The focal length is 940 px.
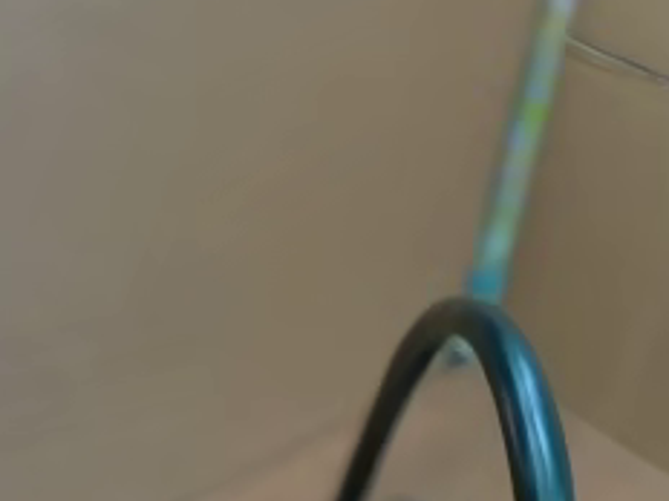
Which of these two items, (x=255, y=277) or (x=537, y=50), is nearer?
(x=255, y=277)

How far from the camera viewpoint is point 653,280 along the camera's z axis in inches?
40.60

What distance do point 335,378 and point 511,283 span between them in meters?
0.280

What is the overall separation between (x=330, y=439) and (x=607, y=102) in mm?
490

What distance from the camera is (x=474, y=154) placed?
1.055 m

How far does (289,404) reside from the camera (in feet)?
3.343

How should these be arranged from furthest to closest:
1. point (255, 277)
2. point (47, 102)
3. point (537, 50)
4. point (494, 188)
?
1. point (494, 188)
2. point (537, 50)
3. point (255, 277)
4. point (47, 102)

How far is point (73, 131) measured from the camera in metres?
0.716

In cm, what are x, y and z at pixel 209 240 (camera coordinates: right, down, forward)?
(-10.1, -0.8, 84.5)

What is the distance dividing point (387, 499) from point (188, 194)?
395 mm

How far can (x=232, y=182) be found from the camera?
0.834 metres

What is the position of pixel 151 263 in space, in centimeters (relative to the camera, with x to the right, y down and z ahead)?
(-14.2, 1.1, 81.6)

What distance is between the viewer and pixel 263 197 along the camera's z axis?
2.834ft

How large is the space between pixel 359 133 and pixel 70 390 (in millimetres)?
333

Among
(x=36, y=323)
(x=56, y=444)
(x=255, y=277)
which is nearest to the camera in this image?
(x=36, y=323)

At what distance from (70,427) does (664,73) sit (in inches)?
26.24

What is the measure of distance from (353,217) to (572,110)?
30.3 centimetres

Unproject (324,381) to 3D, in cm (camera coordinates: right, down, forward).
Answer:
(-0.8, 14.2, 104.7)

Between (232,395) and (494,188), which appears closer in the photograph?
(232,395)

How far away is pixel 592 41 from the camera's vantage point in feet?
3.362

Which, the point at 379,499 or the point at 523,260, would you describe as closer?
the point at 379,499

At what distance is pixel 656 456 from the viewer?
42.66 inches

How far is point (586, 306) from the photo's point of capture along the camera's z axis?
1.112 m
